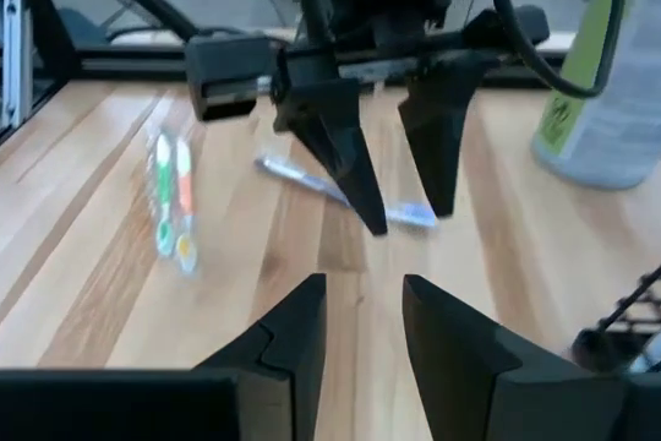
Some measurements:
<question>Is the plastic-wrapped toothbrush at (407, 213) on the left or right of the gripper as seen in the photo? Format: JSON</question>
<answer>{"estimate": "right"}</answer>
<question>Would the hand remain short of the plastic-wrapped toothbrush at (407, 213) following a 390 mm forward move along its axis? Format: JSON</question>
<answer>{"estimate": false}</answer>
